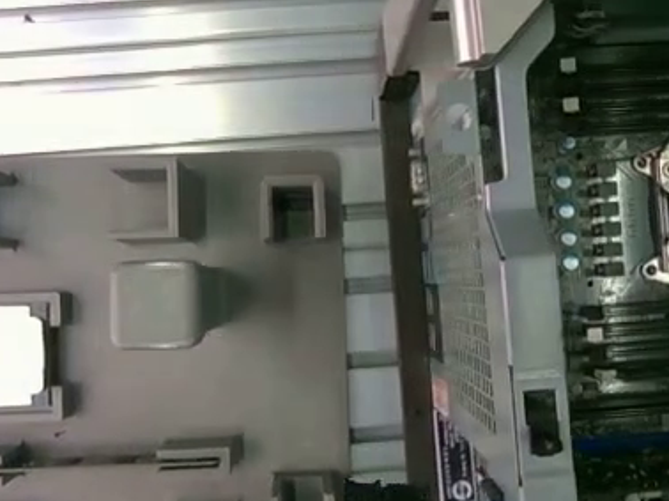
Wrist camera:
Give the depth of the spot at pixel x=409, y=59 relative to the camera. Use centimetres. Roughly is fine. 30 cm
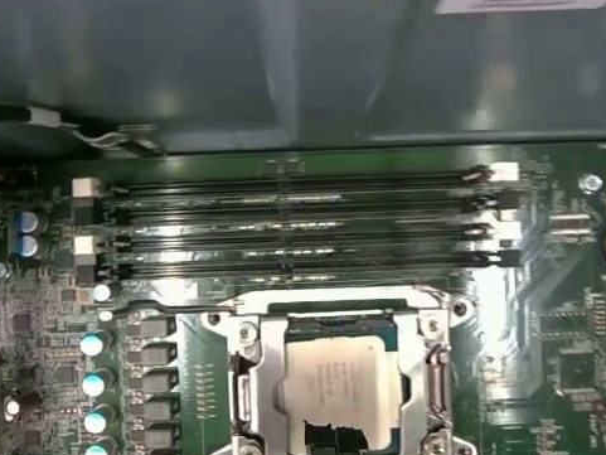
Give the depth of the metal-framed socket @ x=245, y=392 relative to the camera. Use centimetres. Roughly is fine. 18 cm
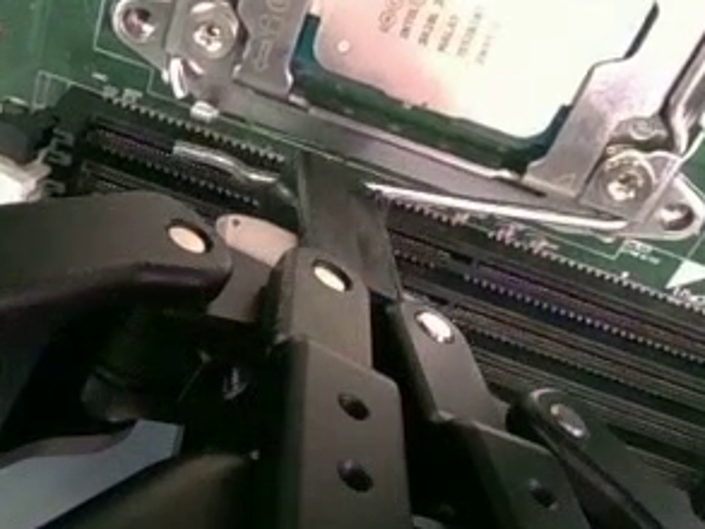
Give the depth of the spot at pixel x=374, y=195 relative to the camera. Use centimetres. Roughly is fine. 17 cm
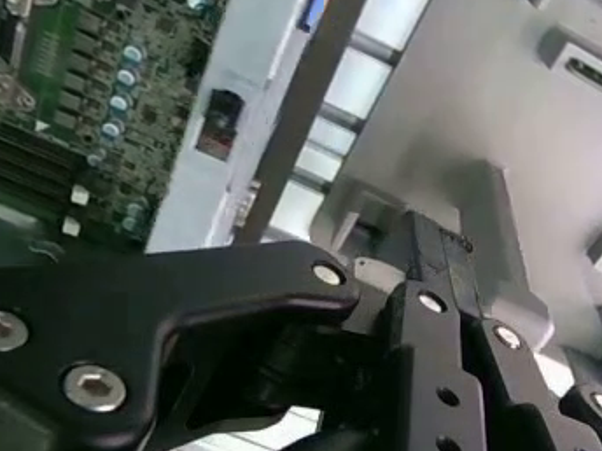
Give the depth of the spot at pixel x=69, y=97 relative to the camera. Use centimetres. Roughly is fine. 36 cm
